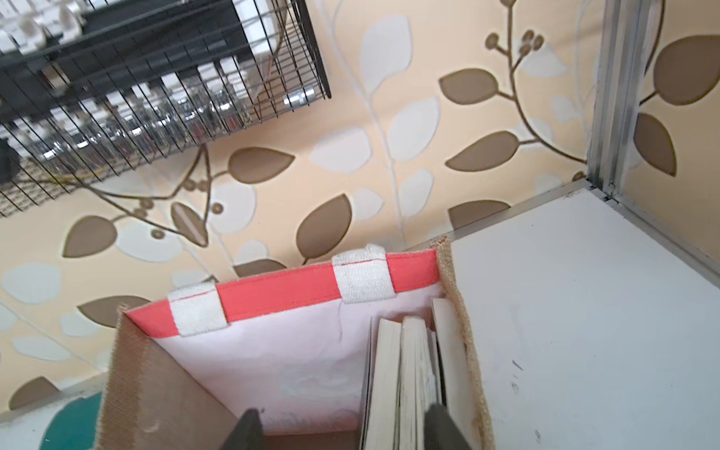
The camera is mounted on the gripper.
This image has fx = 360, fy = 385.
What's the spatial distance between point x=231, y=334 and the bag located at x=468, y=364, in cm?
Around 18 cm.
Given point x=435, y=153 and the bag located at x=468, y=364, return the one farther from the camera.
Point x=435, y=153.
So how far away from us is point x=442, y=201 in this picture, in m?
Around 0.56 m.
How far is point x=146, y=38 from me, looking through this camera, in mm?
Around 222 mm.
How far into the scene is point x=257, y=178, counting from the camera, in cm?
Around 47 cm.
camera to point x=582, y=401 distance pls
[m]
Around 0.37 m.
